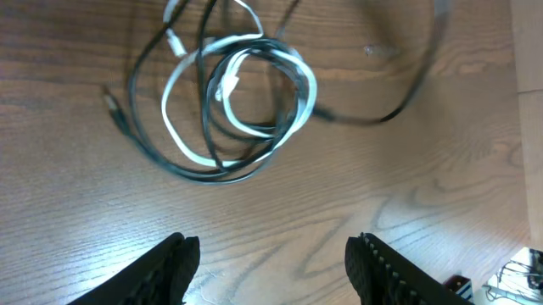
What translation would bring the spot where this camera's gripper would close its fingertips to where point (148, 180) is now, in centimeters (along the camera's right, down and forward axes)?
(-11.3, -0.8, 15.6)

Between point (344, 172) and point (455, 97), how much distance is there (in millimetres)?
322

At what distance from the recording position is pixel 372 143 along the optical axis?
0.404m

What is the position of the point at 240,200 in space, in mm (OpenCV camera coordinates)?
(-36, 51, 298)

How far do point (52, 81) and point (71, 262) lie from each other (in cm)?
14.6

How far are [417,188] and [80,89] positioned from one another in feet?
1.575

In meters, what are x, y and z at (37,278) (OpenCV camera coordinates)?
(-0.182, 0.097, 0.211)

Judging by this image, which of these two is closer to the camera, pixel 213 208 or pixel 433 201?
pixel 213 208

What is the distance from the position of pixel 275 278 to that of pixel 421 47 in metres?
0.438

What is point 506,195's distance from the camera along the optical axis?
64.2cm

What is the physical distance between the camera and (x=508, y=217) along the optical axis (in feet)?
2.122

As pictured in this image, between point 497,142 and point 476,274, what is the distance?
0.294 metres

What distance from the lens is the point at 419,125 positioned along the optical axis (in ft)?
1.525

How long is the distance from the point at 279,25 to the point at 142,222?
0.258 metres

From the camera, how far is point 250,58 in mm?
304

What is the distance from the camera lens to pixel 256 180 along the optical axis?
307mm

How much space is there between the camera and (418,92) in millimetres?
464

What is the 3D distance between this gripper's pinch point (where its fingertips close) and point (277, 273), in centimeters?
24.9

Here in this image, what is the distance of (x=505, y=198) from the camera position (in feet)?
2.097

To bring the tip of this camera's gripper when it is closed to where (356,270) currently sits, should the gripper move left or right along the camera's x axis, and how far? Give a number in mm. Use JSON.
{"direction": "right", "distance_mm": 31}

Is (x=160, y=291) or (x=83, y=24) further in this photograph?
(x=83, y=24)

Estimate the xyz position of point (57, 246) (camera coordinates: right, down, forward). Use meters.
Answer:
(-0.172, 0.074, 0.217)

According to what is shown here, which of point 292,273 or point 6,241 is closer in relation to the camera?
point 6,241

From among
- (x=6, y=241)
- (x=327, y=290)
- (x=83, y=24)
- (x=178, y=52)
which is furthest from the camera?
(x=327, y=290)

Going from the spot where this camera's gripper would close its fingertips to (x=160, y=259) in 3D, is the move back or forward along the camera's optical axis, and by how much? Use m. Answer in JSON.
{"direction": "back", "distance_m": 0.020}

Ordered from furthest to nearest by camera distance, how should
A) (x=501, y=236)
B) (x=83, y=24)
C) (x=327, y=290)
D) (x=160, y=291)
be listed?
(x=501, y=236), (x=327, y=290), (x=83, y=24), (x=160, y=291)

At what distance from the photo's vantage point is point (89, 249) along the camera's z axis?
0.747 feet
